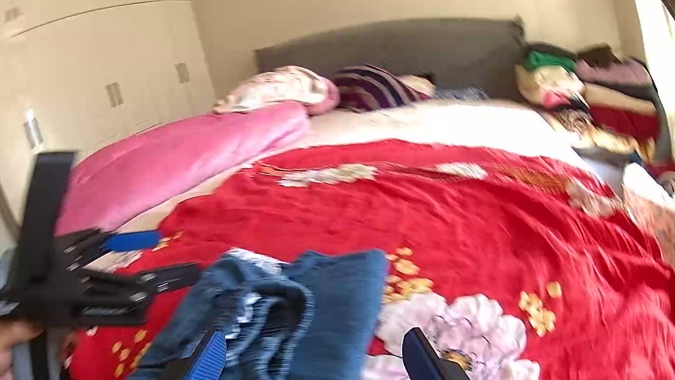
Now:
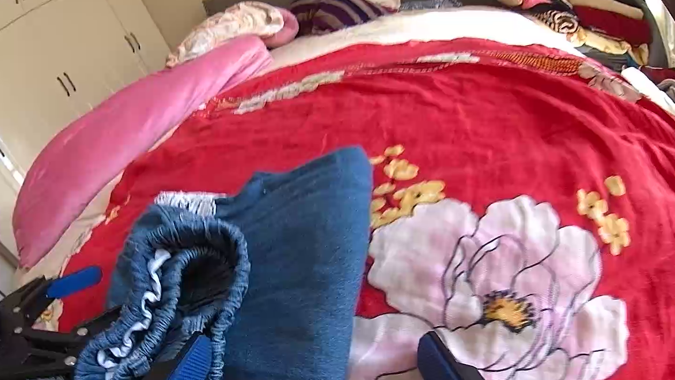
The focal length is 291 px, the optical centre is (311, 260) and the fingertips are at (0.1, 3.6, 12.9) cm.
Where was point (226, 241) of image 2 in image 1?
[298, 296]
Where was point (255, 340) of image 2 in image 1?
[306, 357]
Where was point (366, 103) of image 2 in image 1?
[390, 205]
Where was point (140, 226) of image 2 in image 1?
[217, 268]
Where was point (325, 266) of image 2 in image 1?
[353, 321]
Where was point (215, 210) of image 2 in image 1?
[281, 272]
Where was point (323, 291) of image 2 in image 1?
[351, 334]
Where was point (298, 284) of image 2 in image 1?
[336, 329]
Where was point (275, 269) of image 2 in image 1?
[321, 319]
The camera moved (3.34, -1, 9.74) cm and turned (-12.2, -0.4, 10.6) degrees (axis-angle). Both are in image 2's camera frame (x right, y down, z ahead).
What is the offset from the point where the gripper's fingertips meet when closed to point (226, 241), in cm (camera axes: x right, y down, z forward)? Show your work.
Match in image 1: (298, 296)
Lens distortion: small
With the camera's turn undone = (298, 296) rotated by (12.2, 0.4, -10.6) degrees = (301, 236)
Disparity in x = 301 - 226 = 75 px
Pixels from centre = 301 - 311 = -10 px
Depth = (focal length × move right - pixels from centre × move ahead) / disparity = (291 × 3.34 - (-10) × 9.74) / 75 = (971.94 - (-97.4)) / 75 = 1069.34 / 75 = 14.3 cm
Right of the camera = (x - centre x) × depth / focal length = (226 - 311) × 14.3 / 291 = -4.2 cm
Down from the camera = (y - centre y) × depth / focal length = (241 - 260) × 14.3 / 291 = -0.9 cm
Offset = (right, down, depth) - fingertips = (-4.2, -0.9, 14.3) - (0.1, 3.6, 12.9) = (-4.3, -4.5, 1.4) cm
Between the fingers? no
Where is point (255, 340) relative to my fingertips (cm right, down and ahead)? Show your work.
Match in image 1: (306, 357)
Lens distortion: small
With the camera's turn undone = (306, 357) rotated by (12.2, 0.4, -10.6) degrees = (320, 291)
Disparity in x = 320 - 255 = 65 px
Pixels from centre = 320 - 311 = 9 px
Depth = (focal length × move right - pixels from centre × move ahead) / disparity = (291 × 3.34 - 9 × 9.74) / 65 = (971.94 - 87.66) / 65 = 884.28 / 65 = 13.6 cm
Right of the camera ≈ -2.7 cm
Down from the camera ≈ 3.9 cm
Offset = (right, down, depth) - fingertips = (-2.7, 3.9, 13.6) - (0.1, 3.6, 12.9) = (-2.8, 0.3, 0.7) cm
Between the fingers? maybe
